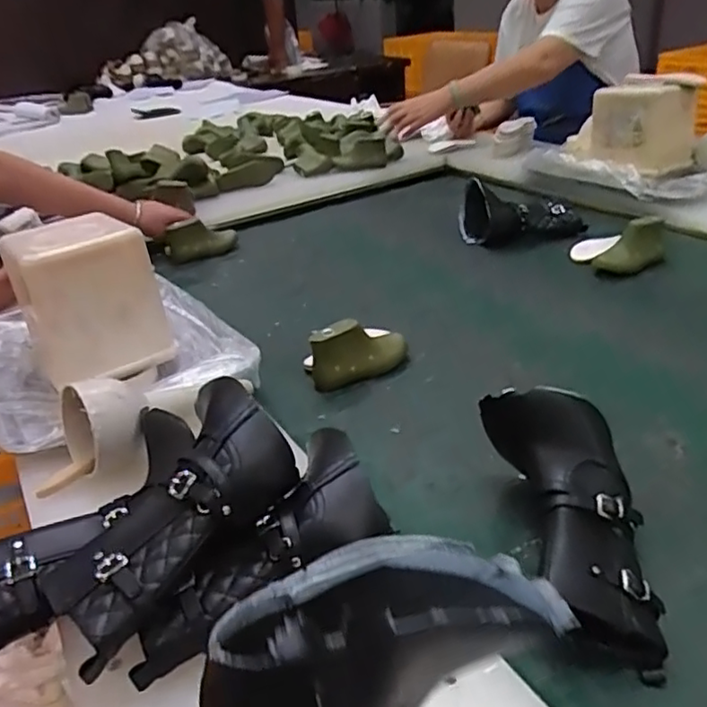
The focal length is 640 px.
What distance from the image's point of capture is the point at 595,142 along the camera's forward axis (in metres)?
1.354

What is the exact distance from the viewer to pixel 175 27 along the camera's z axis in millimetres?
2547

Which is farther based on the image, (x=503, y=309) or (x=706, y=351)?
(x=503, y=309)

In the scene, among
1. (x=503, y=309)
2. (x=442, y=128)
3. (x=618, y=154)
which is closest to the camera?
(x=503, y=309)

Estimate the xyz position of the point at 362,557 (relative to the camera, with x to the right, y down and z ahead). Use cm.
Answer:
(0.4, 9.6, 30.0)

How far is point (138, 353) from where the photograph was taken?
0.716m

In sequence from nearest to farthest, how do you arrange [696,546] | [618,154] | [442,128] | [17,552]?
[17,552] < [696,546] < [618,154] < [442,128]

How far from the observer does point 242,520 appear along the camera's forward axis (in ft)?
1.532

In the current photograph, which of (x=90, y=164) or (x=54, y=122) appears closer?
(x=90, y=164)

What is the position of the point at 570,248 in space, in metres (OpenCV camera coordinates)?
(0.382, -0.186, 1.122)

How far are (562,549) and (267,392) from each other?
0.369m

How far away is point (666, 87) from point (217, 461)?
117.5cm

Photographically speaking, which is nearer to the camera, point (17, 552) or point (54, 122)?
point (17, 552)

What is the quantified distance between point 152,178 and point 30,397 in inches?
31.02

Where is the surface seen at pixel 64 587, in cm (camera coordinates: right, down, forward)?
(-19.1, 15.4, 41.9)

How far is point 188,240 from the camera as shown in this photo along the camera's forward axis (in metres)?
1.182

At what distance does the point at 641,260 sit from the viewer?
3.434ft

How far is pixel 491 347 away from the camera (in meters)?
0.847

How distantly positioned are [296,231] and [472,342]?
61.1 centimetres

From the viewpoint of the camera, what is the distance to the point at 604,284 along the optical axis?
1025 mm

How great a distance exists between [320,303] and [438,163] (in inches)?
29.62

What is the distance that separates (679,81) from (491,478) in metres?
0.986

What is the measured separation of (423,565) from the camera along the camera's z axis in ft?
0.979
